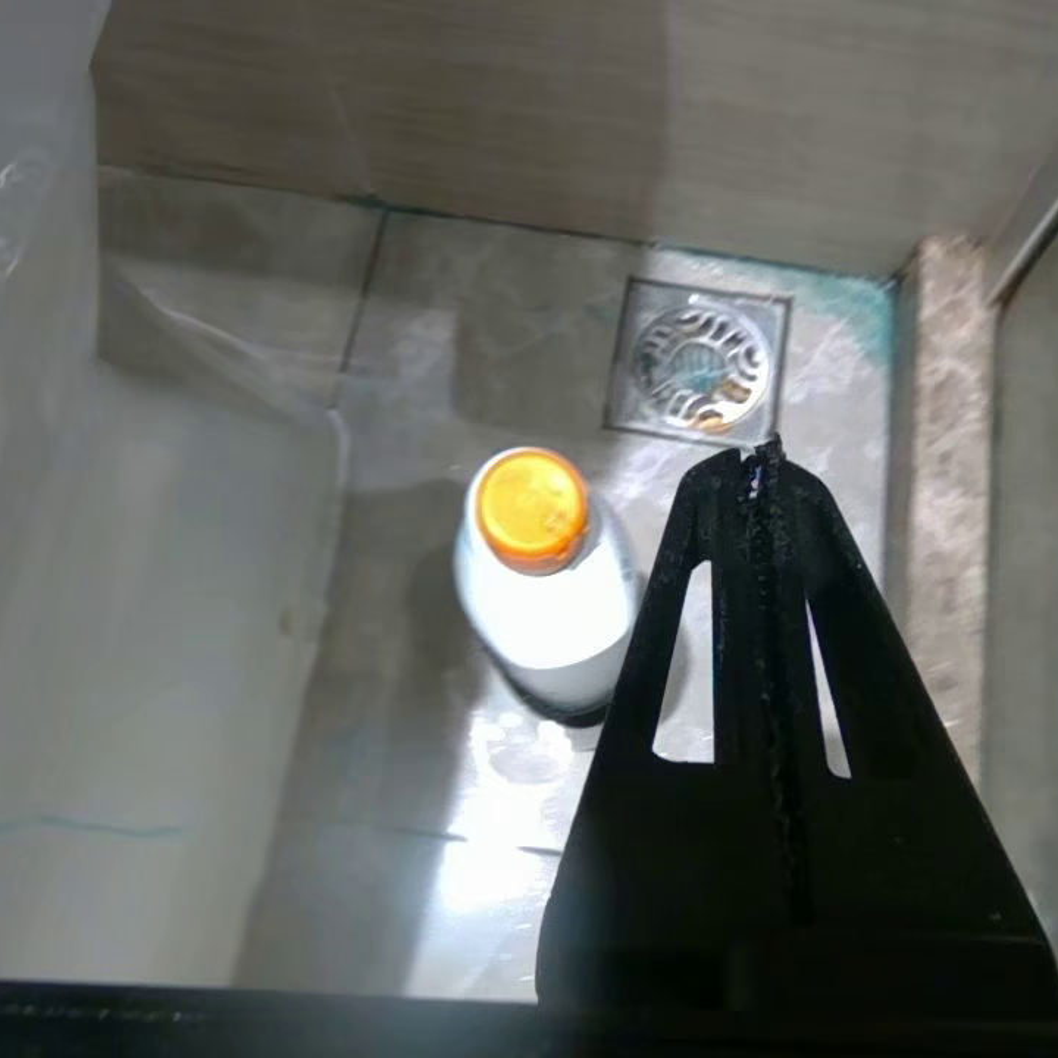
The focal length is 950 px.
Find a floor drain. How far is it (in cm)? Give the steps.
Location: (701, 360)
Opposite edges: (612, 352), (781, 376)
Span in pixels = sqrt((781 - 612)^2 + (376 - 352)^2) = 171 px
Actual span: about 10.4 cm
Depth = focal length * actual span / span in pixels = 950 * 10.4 / 171 = 57.8 cm
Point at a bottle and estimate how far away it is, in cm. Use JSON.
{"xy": [542, 579], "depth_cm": 27.6}
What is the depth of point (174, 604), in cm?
38.7
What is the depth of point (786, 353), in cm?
58.3
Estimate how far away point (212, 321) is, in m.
0.579
